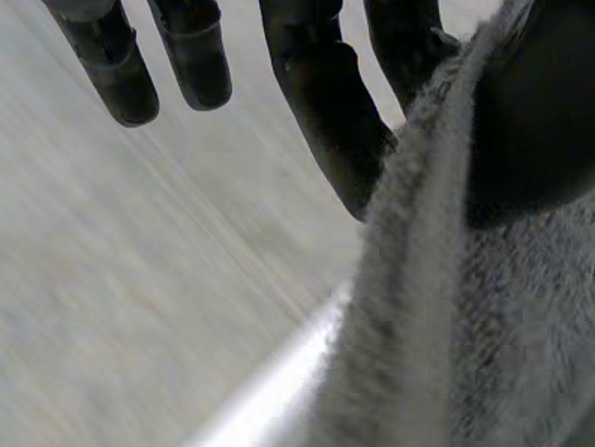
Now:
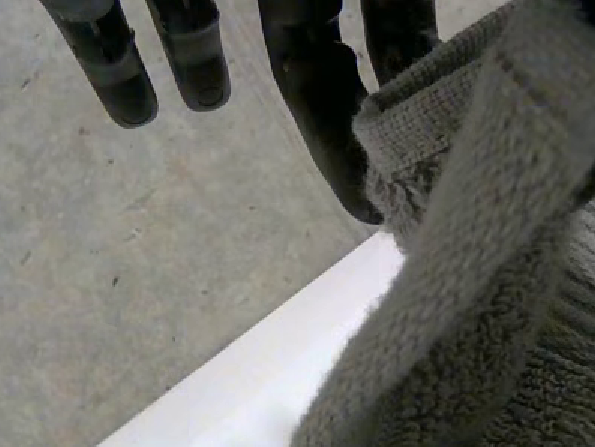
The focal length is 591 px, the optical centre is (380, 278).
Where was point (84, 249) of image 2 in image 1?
[65, 380]
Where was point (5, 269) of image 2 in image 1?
[0, 409]
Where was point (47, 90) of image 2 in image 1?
[17, 255]
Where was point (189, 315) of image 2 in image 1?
[162, 419]
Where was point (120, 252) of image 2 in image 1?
[96, 377]
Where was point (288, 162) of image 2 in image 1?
[231, 273]
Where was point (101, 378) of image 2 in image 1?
out of view
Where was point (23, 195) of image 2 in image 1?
[8, 345]
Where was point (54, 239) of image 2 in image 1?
[39, 376]
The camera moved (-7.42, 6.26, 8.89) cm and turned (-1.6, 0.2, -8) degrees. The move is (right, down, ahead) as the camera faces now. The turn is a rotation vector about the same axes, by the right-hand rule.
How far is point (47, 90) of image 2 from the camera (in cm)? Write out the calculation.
In image 1: (17, 255)
Lens distortion: small
Without the rotation = (17, 255) rotated by (1.6, -0.2, 8) degrees = (21, 188)
Shift in y = 188 − 90 = 98 px
Pixels from centre = 188 − 278 = -90 px
Depth = (focal length × move down − pixels from centre × move ahead) / shift = (591 × 6.26 − (-90) × 8.89) / 98 = (3699.66 − (-800.1)) / 98 = 4499.76 / 98 = 45.9 cm
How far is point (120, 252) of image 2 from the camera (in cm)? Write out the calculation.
In image 1: (96, 377)
Lens distortion: small
Without the rotation = (96, 377) rotated by (1.6, -0.2, 8) degrees = (85, 320)
Shift in y = 320 − 252 = 68 px
Pixels from centre = 320 − 278 = 42 px
Depth = (focal length × move down − pixels from centre × move ahead) / shift = (591 × 6.26 − 42 × 8.89) / 68 = (3699.66 − 373.38) / 68 = 3326.28 / 68 = 48.9 cm
